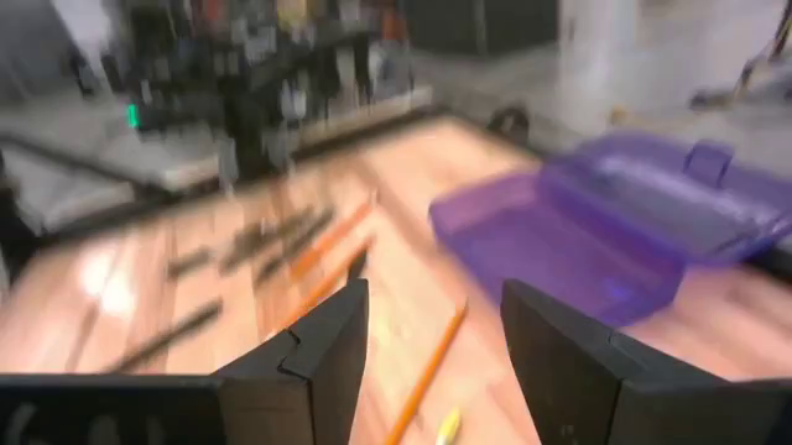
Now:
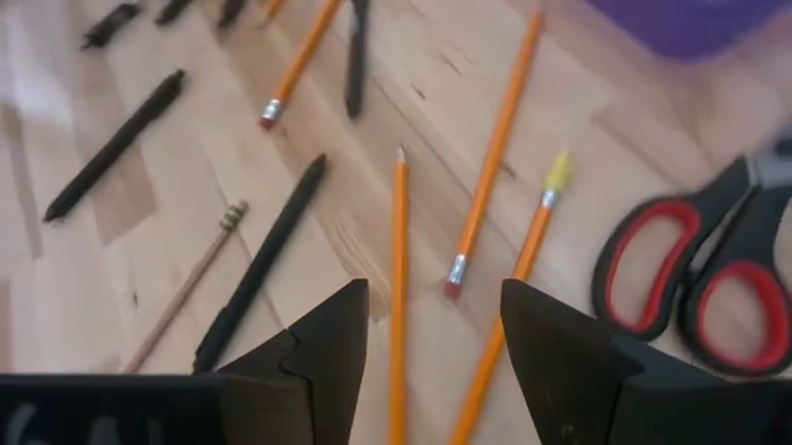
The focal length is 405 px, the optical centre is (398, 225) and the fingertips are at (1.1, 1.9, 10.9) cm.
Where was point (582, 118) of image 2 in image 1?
[478, 387]
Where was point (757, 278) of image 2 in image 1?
out of view
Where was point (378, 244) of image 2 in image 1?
out of view
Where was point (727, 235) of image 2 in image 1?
out of view
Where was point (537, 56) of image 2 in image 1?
[457, 337]
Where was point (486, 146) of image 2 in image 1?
[407, 398]
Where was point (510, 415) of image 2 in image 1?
out of view
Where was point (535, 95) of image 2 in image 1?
[449, 367]
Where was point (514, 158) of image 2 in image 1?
[424, 411]
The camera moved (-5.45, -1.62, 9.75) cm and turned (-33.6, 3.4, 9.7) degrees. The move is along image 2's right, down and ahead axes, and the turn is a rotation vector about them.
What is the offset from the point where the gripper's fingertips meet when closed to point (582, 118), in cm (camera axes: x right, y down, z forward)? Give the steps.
Match in image 1: (478, 387)
Lens distortion: small
With the camera's turn undone = (478, 387) rotated by (33.6, -3.4, -9.7) degrees = (455, 128)
Shift in x = 455 - 582 = -127 px
Pixels from centre = 455 - 398 = 57 px
Depth = (focal length × move right - pixels from centre × move ahead) / shift = (405 × (-5.45) - 57 × 9.75) / (-127) = (-2207.25 - 555.75) / (-127) = -2763 / (-127) = 21.8 cm
Right of the camera ≈ 10.0 cm
Down from the camera ≈ -5.9 cm
From the fingertips = (right, down, depth) - fingertips = (10.0, -5.9, 21.8) - (1.1, 1.9, 10.9) = (8.9, -7.8, 10.9) cm
Between the fingers? no
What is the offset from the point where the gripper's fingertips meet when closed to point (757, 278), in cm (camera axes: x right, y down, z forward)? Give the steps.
Match in image 1: out of view, so can't triangulate
Estimated depth ≈ 16.1 cm
Right of the camera ≈ 14.5 cm
Down from the camera ≈ 2.1 cm
From the fingertips = (right, down, depth) - fingertips = (14.5, 2.1, 16.1) - (1.1, 1.9, 10.9) = (13.4, 0.2, 5.2) cm
Between the fingers? no
